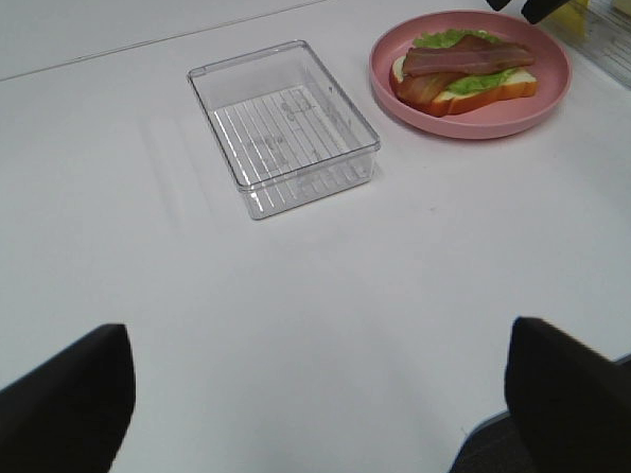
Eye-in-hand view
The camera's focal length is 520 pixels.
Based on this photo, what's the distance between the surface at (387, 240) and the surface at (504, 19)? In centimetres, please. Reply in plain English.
33.3 centimetres or so.
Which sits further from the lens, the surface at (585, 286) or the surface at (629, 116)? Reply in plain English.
The surface at (629, 116) is further away.
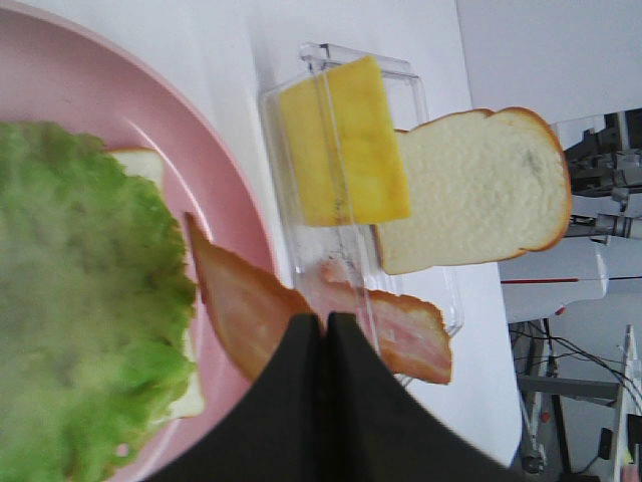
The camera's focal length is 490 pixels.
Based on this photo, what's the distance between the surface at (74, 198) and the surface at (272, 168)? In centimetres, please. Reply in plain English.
14.1 centimetres or so.
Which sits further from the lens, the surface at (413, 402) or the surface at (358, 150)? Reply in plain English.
The surface at (358, 150) is further away.
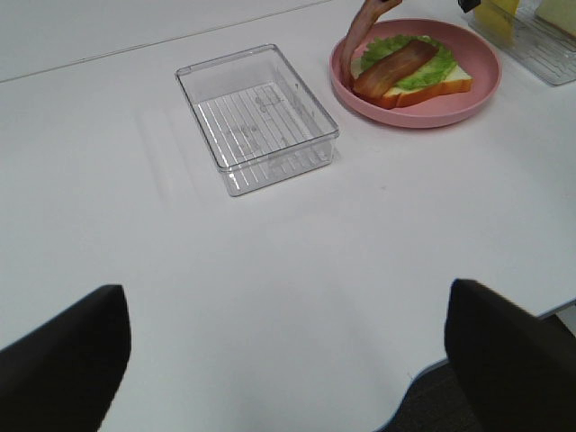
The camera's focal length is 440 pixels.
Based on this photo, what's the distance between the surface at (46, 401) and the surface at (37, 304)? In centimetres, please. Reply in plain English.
37.1 centimetres or so.
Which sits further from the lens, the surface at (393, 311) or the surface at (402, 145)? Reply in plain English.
The surface at (402, 145) is further away.
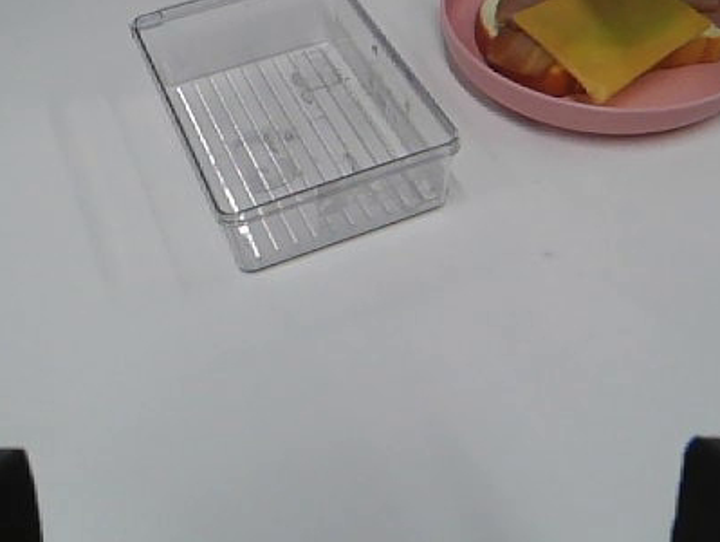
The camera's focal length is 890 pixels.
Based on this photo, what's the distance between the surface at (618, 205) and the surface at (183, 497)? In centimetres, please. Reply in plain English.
27.8 centimetres or so.
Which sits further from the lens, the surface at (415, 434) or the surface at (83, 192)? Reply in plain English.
The surface at (83, 192) is further away.
